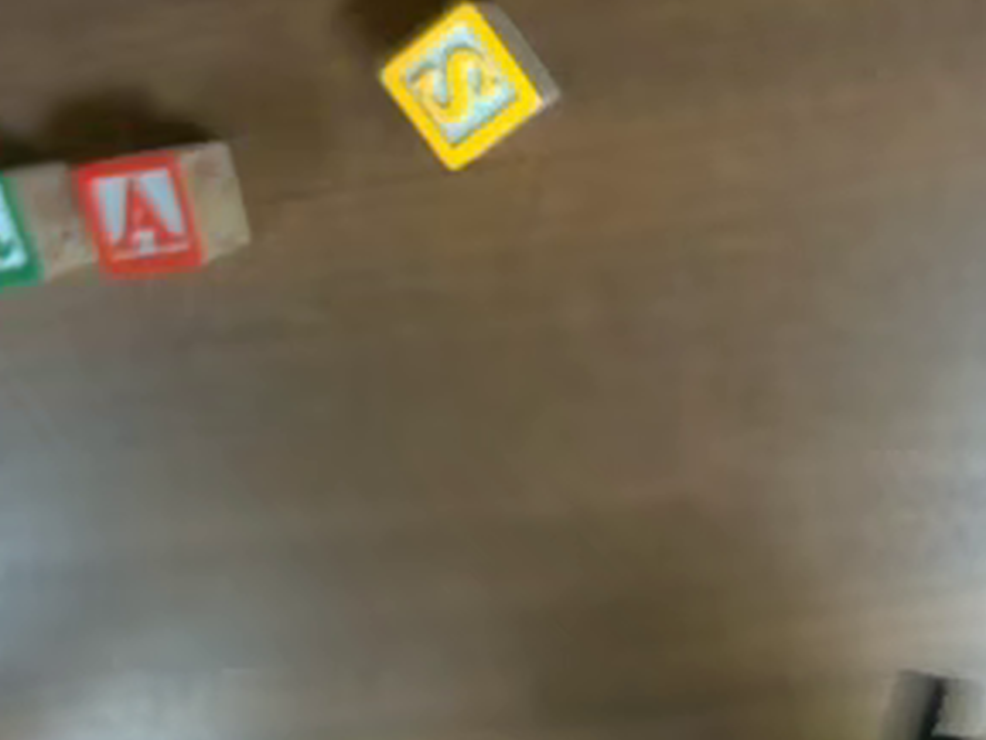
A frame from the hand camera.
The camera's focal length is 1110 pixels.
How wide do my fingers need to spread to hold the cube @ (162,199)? About 1.5 inches, judging by the image.
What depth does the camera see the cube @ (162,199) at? Its depth is about 11.4 inches.
